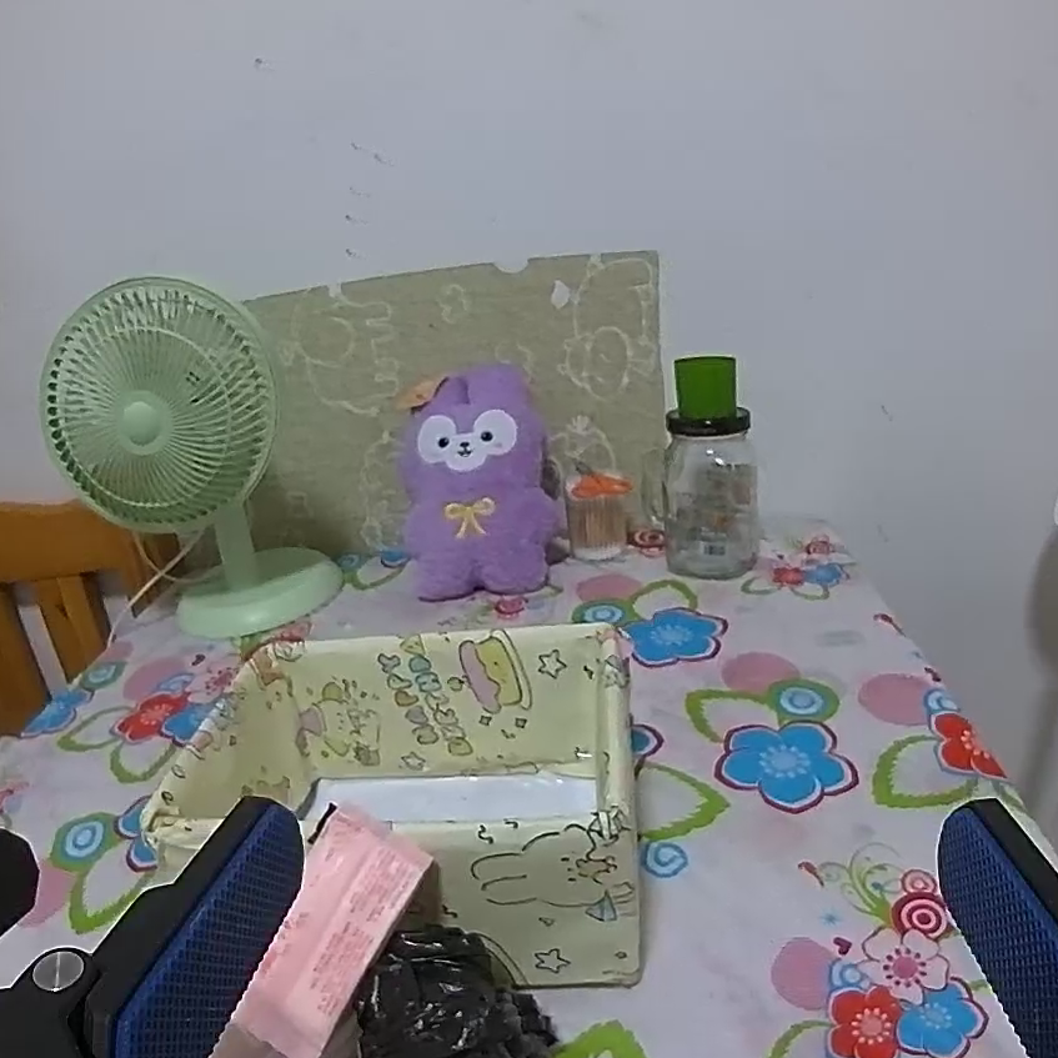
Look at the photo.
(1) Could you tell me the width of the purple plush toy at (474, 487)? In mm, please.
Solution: Around 126mm across.
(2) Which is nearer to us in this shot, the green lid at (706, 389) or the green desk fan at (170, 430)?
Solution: That's the green desk fan.
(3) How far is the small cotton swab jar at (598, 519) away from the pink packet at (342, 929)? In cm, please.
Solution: The distance is about 51.4cm.
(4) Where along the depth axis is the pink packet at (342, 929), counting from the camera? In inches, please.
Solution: It's about 9.0in away.
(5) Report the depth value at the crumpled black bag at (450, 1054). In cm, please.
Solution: Estimated at 19.9cm.
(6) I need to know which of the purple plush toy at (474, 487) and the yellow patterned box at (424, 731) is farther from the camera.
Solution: The purple plush toy is deeper.
